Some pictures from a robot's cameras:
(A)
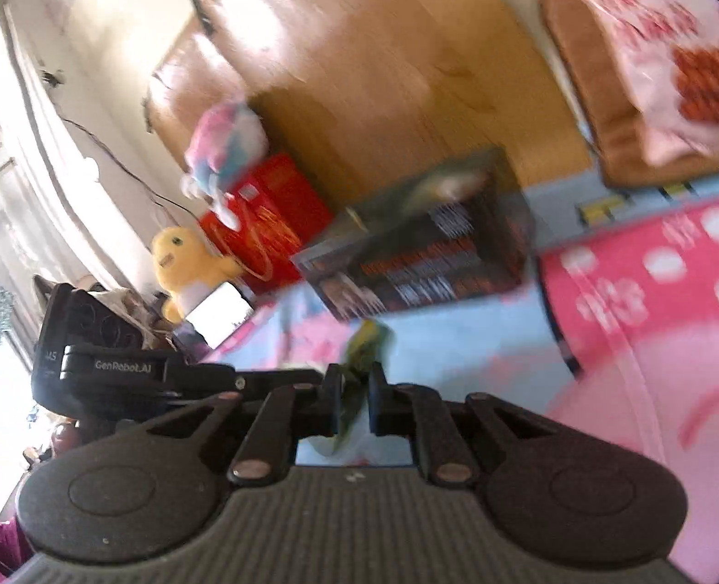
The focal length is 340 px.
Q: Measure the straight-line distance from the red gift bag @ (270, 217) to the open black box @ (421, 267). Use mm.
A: 325 mm.
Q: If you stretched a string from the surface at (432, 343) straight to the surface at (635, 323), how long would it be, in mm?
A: 141 mm.
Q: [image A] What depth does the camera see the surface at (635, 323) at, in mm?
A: 139 mm.
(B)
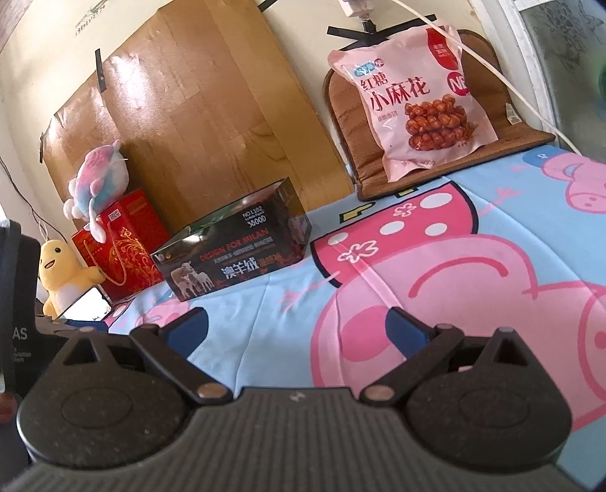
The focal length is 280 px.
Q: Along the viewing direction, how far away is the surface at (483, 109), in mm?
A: 357 mm.
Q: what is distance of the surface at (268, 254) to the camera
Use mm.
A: 325 mm.
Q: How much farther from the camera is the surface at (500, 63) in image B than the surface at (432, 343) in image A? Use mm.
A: 123 mm.
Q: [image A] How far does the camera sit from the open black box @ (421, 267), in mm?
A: 254 mm.
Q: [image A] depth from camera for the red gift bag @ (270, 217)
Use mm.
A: 504 mm.
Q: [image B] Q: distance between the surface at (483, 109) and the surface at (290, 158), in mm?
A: 368 mm.
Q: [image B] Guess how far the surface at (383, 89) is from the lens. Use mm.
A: 358 mm.
